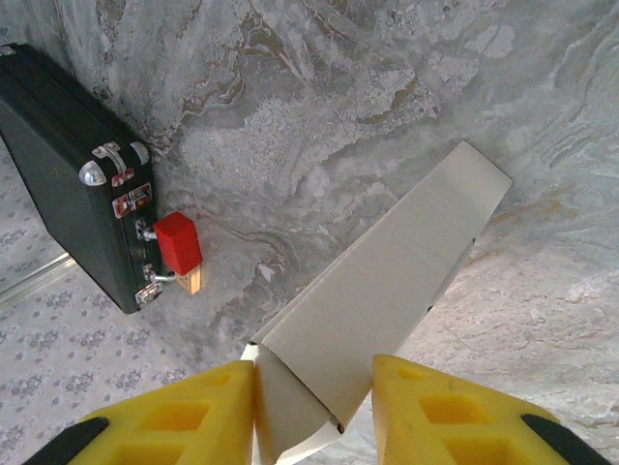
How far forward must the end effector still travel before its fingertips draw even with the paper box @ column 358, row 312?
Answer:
1.6cm
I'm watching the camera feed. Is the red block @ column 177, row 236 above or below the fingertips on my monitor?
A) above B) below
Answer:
A
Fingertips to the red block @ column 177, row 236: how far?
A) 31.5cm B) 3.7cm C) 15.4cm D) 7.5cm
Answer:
A
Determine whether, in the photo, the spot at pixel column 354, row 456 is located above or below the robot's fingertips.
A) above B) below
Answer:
B
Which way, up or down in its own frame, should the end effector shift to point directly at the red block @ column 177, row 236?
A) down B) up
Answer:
A
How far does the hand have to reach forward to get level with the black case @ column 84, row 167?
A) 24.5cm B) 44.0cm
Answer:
A
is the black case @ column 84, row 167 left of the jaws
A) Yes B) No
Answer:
A
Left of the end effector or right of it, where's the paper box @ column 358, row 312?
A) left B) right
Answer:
B
